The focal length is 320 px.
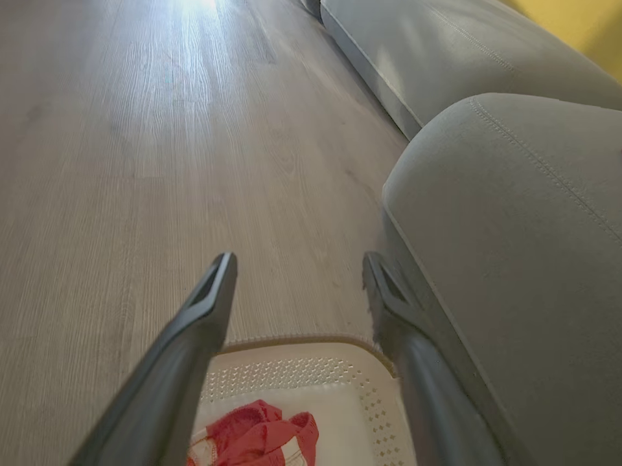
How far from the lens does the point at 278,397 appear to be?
378mm

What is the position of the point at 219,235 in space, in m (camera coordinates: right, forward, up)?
(-0.168, 0.579, -0.005)

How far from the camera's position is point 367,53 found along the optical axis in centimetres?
103.6

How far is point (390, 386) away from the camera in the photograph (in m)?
0.347

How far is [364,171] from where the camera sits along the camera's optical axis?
2.714ft

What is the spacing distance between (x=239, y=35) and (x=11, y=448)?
132.0cm

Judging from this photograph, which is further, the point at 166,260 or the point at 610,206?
the point at 166,260

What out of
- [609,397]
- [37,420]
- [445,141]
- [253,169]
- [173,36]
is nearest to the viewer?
[609,397]

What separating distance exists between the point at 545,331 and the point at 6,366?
2.051 ft

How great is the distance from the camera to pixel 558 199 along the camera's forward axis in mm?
340

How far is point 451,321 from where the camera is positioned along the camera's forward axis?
0.452 m

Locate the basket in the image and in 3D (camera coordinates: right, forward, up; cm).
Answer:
[350, 382], at (4.8, 39.6, -18.4)

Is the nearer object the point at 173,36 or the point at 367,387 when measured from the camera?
the point at 367,387

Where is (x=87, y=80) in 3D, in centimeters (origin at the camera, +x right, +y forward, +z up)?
(-56.4, 76.9, 38.5)

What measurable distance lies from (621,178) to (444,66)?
53.9 cm

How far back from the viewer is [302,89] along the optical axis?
3.374ft

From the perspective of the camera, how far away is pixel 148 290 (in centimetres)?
48.0

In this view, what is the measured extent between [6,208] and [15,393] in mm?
307
